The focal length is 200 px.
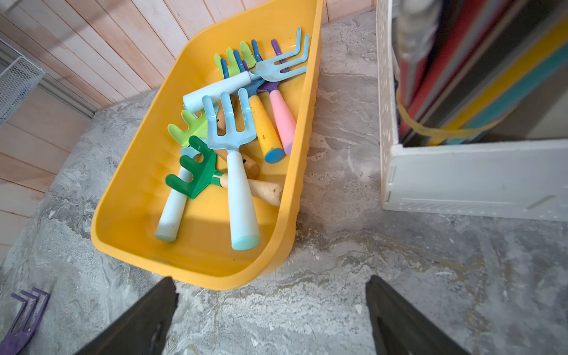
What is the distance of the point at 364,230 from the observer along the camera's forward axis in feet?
0.599

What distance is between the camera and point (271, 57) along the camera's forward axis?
1.092 ft

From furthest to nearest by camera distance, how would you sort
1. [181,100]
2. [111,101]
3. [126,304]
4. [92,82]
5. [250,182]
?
[111,101]
[92,82]
[181,100]
[126,304]
[250,182]

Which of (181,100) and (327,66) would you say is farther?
(181,100)

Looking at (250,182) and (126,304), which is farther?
(126,304)

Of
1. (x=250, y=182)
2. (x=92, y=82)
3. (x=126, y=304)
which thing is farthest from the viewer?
(x=92, y=82)

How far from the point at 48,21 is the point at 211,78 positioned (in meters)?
0.409

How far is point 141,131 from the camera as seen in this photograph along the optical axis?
27.9 cm

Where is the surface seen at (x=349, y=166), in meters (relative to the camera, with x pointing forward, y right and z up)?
(0.214, 0.083, 0.008)

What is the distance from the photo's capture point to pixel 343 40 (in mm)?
304

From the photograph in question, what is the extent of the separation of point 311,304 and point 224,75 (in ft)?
1.064

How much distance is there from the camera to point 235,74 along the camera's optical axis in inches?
12.96

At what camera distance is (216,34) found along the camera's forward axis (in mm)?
327

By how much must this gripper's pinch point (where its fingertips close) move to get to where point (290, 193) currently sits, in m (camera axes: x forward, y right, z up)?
(0.049, 0.013, 0.039)

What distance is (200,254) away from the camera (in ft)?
0.774

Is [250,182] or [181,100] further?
[181,100]

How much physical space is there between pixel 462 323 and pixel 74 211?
596 mm

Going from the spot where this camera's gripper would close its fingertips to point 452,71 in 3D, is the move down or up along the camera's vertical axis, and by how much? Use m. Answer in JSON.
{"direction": "up", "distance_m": 0.080}

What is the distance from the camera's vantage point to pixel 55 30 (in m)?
0.448

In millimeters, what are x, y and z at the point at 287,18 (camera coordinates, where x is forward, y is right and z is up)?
(288, 22, 212)

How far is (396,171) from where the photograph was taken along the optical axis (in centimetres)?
12.4

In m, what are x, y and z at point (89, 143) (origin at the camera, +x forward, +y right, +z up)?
(0.526, -0.486, 0.079)

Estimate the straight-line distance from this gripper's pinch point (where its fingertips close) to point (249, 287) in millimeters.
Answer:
122

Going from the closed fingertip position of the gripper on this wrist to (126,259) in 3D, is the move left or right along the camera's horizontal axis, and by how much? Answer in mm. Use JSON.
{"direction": "left", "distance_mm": 134}

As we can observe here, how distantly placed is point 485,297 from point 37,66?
2.928 feet

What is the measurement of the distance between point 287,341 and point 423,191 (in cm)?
15.6

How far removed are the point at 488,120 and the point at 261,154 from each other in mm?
213
